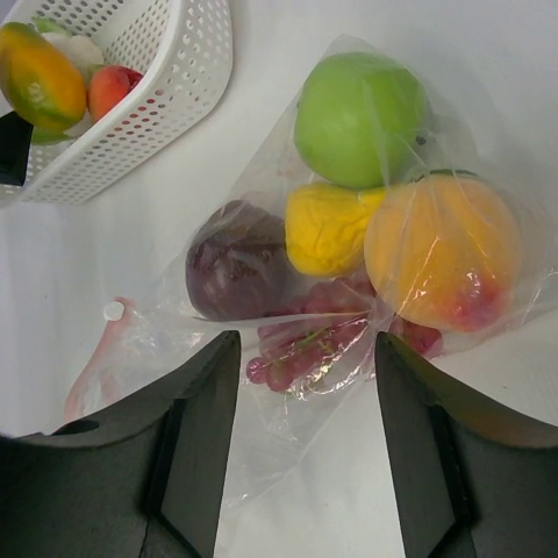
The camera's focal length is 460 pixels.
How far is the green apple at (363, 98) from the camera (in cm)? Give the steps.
True span ≈ 7.4 cm
Edges: (336, 182), (379, 54)
Apparent span = √((379 - 336)² + (182 - 54)²) = 135 px
Distance = focal length · true span / apparent span = 460 · 7.4 / 135 = 25.2 cm
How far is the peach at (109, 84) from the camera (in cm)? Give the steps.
True span ≈ 5.1 cm
Edges: (88, 105), (127, 68)
Apparent span = √((127 - 88)² + (105 - 68)²) = 54 px
Distance = focal length · true span / apparent span = 460 · 5.1 / 54 = 43.4 cm
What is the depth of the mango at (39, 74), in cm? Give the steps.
True span ≈ 6.3 cm
Edges: (11, 103), (61, 53)
Apparent span = √((61 - 11)² + (103 - 53)²) = 71 px
Distance = focal length · true span / apparent span = 460 · 6.3 / 71 = 40.8 cm
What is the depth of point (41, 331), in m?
0.573
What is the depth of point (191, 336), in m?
0.410
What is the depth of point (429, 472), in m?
0.085
